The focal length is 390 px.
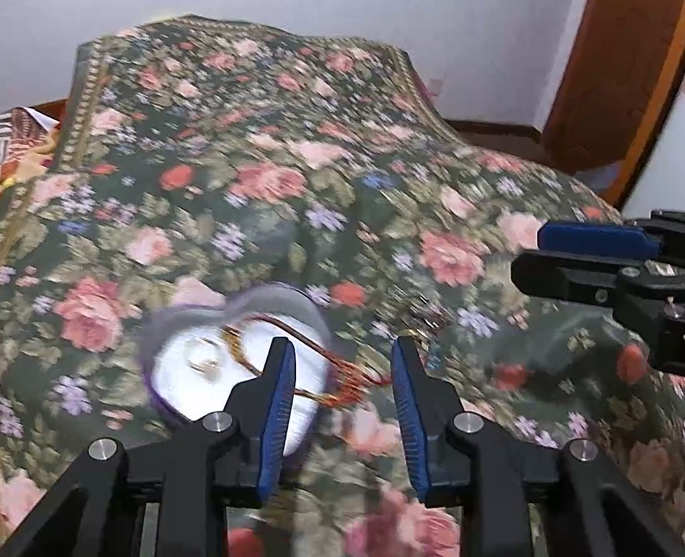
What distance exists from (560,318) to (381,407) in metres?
0.137

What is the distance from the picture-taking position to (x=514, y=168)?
0.372 m

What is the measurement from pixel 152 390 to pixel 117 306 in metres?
0.082

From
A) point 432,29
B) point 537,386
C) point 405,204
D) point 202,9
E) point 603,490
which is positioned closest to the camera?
point 603,490

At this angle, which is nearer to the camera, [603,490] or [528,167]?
[603,490]

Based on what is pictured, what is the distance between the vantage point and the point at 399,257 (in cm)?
29.6

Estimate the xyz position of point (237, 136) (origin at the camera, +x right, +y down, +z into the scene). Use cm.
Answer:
(-10.3, -13.7, 35.0)

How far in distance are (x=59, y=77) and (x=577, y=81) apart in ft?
8.393

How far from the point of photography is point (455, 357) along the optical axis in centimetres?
24.5

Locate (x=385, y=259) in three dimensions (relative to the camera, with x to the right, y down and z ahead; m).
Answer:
(0.032, -0.014, 0.292)

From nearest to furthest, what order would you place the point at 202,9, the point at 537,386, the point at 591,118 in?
the point at 537,386 < the point at 202,9 < the point at 591,118

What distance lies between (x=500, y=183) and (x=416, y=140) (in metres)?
0.345

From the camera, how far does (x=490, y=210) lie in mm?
331

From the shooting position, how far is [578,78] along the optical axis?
66.01 inches

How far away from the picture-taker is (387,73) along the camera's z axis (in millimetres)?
787

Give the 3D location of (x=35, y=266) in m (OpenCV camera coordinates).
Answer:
(-0.225, -0.004, 0.218)

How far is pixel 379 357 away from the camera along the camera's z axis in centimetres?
23.3

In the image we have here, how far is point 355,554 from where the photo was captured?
145 millimetres

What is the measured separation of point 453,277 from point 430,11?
168.2 cm

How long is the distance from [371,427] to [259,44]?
0.784 m

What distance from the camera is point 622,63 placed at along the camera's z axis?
1360 millimetres

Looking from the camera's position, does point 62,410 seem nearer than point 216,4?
Yes

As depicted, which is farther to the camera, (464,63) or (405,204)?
(464,63)
